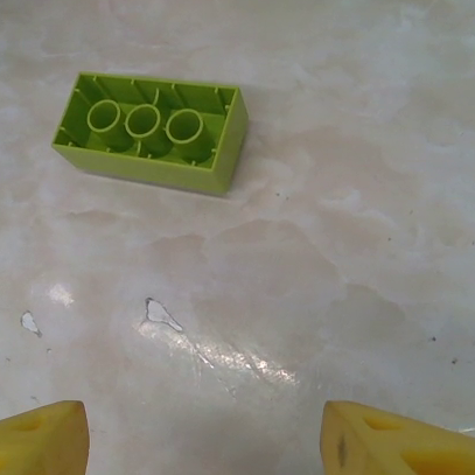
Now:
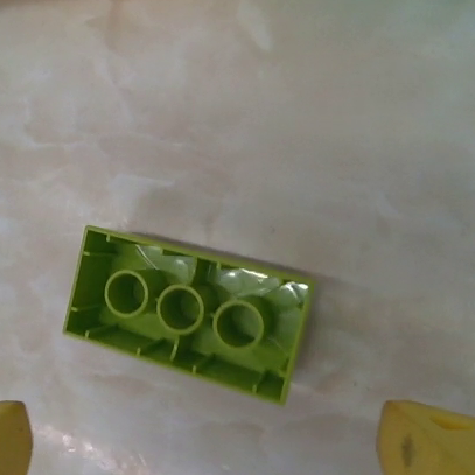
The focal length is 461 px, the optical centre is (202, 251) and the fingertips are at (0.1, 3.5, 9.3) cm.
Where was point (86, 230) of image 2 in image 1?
[79, 75]
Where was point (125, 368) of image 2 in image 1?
[96, 203]
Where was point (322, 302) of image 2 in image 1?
[253, 138]
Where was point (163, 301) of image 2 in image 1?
[130, 116]
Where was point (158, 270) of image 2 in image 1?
[128, 101]
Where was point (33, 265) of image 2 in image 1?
[32, 138]
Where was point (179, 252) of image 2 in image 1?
[145, 81]
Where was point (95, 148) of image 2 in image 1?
[93, 55]
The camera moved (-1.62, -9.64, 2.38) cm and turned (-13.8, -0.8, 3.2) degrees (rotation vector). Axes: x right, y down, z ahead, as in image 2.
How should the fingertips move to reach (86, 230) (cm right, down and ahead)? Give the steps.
In image 1: (79, 75)
Lens distortion: small
Corrected for the turn = (79, 75) rotated by (13.8, 0.8, -3.2) degrees = (56, -59)
Parallax in y = -59 − 230 = -289 px
Pixels from centre = -59 − 251 = -310 px
Depth = (focal length × move down − pixels from centre × move ahead) ÷ parallax = (461 × (-9.64) − (-310) × 2.38) ÷ (-289) = (-4444.04 − (-737.8)) ÷ (-289) = -3706.24 ÷ (-289) = 12.8 cm
Right of the camera = (x − centre x) × depth ÷ focal length = (86 − 202) × 12.8 ÷ 461 = -3.2 cm
Down from the camera = (y − centre y) × depth ÷ focal length = (230 − 251) × 12.8 ÷ 461 = -0.6 cm
From the fingertips = (right, down, depth) − fingertips = (-3.2, -0.6, 12.8) − (0.1, 3.5, 9.3) = (-3.3, -4.1, 3.5) cm
If I closed now, would that point be between the fingertips? no
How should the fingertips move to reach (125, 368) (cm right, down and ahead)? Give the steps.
In image 1: (96, 203)
Lens distortion: small
Corrected for the turn = (96, 203) rotated by (13.8, 0.8, -3.2) degrees = (91, 92)
Parallax in y = 92 − 368 = -276 px
Pixels from centre = 92 − 251 = -159 px
Depth = (focal length × move down − pixels from centre × move ahead) ÷ parallax = (461 × (-9.64) − (-159) × 2.38) ÷ (-276) = (-4444.04 − (-378.42)) ÷ (-276) = -4065.62 ÷ (-276) = 14.7 cm
Right of the camera = (x − centre x) × depth ÷ focal length = (125 − 202) × 14.7 ÷ 461 = -2.5 cm
Down from the camera = (y − centre y) × depth ÷ focal length = (368 − 251) × 14.7 ÷ 461 = 3.7 cm
From the fingertips = (right, down, depth) − fingertips = (-2.5, 3.7, 14.7) − (0.1, 3.5, 9.3) = (-2.6, 0.2, 5.4) cm
If I closed now, would that point be between the fingertips? no
